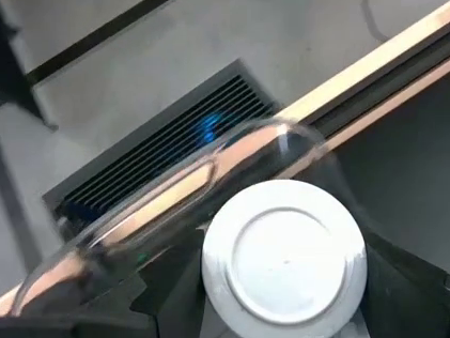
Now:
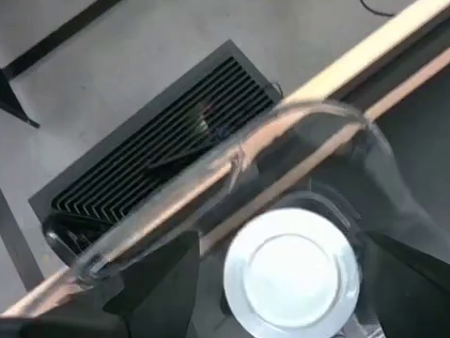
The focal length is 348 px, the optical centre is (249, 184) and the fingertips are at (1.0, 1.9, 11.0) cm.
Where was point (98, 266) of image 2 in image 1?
[91, 244]
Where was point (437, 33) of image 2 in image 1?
[414, 62]
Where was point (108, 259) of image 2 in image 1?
[100, 239]
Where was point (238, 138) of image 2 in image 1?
[214, 148]
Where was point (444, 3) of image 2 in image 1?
[424, 36]
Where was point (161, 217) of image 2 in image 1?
[148, 207]
